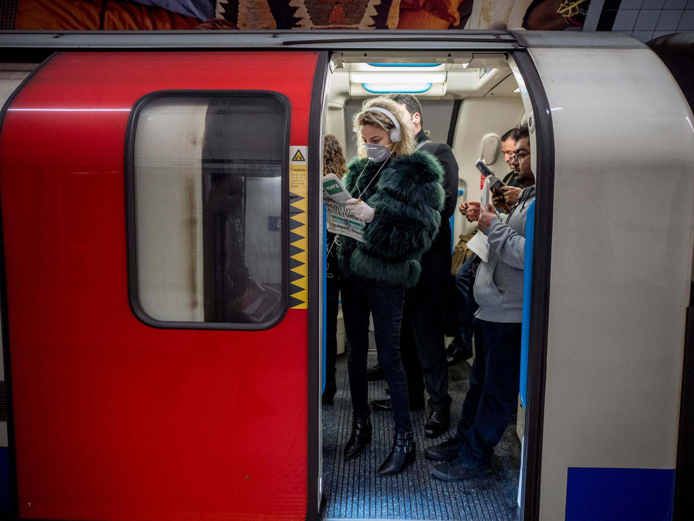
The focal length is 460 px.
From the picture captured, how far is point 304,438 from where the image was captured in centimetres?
180

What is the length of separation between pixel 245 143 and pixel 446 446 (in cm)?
186

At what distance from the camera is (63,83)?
1849 mm

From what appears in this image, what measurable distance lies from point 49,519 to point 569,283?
225cm

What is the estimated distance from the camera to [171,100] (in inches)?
71.5

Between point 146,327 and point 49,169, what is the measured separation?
27.6 inches

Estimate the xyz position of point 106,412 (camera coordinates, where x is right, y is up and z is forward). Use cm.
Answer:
(-95, -60, 180)

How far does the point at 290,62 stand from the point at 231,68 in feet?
0.79

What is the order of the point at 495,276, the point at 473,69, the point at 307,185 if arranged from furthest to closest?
the point at 473,69 → the point at 495,276 → the point at 307,185

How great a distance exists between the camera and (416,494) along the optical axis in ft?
7.12

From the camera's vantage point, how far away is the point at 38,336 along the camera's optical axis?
1782mm

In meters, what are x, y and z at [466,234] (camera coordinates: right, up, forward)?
(1.05, 0.23, 4.01)

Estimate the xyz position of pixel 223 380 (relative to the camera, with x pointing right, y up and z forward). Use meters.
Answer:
(-0.48, -0.46, 1.77)

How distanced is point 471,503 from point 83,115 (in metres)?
2.36

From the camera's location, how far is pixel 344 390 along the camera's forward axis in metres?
3.31

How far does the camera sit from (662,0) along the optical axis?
2.19 metres

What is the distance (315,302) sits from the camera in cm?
174

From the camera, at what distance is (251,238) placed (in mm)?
1762

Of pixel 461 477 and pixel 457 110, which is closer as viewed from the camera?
pixel 461 477

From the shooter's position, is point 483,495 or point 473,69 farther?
point 473,69

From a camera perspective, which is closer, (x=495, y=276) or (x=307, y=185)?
(x=307, y=185)

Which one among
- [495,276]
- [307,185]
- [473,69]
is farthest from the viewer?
[473,69]

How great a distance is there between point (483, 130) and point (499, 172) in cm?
42
